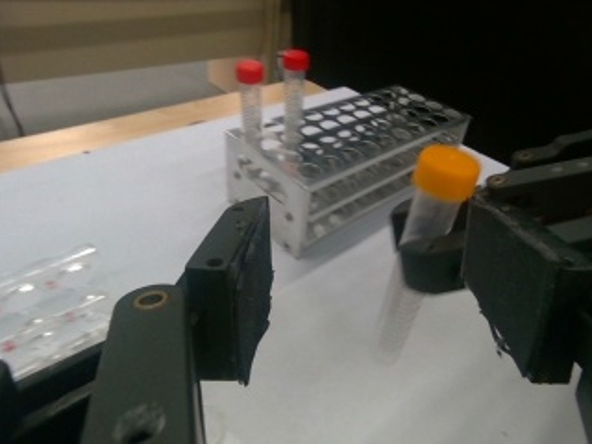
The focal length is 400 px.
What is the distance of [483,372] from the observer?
0.263 meters

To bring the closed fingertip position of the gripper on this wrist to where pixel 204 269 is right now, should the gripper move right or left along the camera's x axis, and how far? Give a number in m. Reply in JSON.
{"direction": "left", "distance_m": 0.035}

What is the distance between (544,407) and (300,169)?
9.16 inches

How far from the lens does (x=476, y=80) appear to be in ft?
3.520

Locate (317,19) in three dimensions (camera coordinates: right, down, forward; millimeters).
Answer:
(77, -715, 1409)

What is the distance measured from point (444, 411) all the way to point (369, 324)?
0.248 ft

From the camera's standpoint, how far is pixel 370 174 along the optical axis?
0.357 metres

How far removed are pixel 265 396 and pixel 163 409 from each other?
0.211 metres

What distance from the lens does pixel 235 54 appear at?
1740 millimetres

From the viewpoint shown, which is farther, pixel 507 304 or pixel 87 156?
pixel 87 156

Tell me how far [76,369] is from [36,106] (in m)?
2.317

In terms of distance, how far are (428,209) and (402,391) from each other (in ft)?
0.520

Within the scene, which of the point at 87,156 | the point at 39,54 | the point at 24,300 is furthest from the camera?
the point at 39,54

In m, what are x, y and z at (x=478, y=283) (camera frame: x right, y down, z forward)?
(0.043, 0.015, 0.092)

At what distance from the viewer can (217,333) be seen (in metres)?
0.076

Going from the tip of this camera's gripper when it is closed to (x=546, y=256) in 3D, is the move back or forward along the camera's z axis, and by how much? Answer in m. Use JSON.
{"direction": "back", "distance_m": 0.043}

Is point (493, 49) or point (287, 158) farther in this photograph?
point (493, 49)

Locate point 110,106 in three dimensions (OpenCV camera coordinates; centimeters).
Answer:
(-91.5, -57.3, 205.7)

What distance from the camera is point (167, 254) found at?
0.330 m

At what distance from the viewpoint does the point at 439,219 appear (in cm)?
14.2

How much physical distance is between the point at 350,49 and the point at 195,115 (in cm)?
99.6

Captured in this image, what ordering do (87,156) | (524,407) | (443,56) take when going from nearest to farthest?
(524,407) → (87,156) → (443,56)

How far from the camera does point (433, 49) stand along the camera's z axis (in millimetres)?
1141

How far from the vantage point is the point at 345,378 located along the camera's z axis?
0.839 ft

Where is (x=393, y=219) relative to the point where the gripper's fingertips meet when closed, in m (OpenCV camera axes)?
(0.023, -0.003, 0.057)

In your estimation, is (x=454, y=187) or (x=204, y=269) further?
(x=454, y=187)

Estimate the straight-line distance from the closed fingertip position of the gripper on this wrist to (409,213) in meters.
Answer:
0.046
